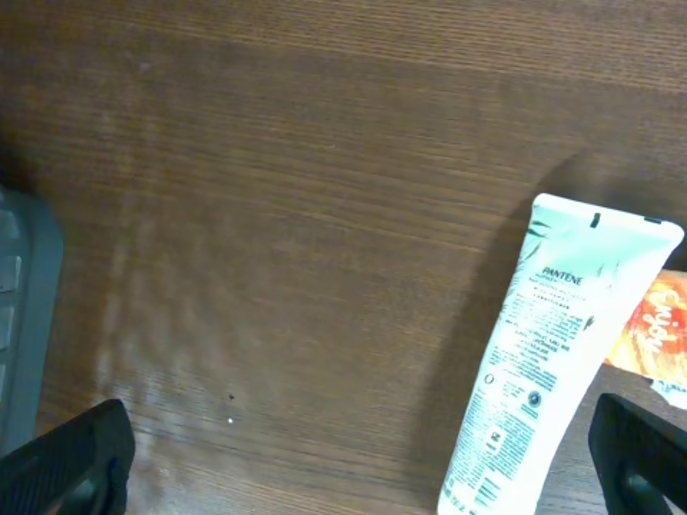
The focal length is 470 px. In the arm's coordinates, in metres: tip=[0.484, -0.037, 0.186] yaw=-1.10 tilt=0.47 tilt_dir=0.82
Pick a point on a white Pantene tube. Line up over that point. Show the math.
White Pantene tube: at (597, 249)
Going straight down, the gripper lands at: (417, 308)
Error right in the picture ≈ 0.091 m
Error up in the picture ≈ 0.036 m
Picture right, in the arm's axes = (cos(yaw), sin(yaw)) = (cos(-1.10), sin(-1.10)) = (0.454, -0.891)
Picture up, in the arm's axes = (-sin(yaw), cos(yaw)) = (0.891, 0.454)
Move = error right × picture right + error up × picture up = 0.091 × (0.454, -0.891) + 0.036 × (0.891, 0.454) = (0.073, -0.065) m
Goal = tip + move = (0.484, -0.037) + (0.073, -0.065) = (0.557, -0.102) m
Length of the move = √(0.073² + (-0.065)²) = 0.098 m
Lined up already (within 0.02 m)? 0.098 ≥ 0.02, so no
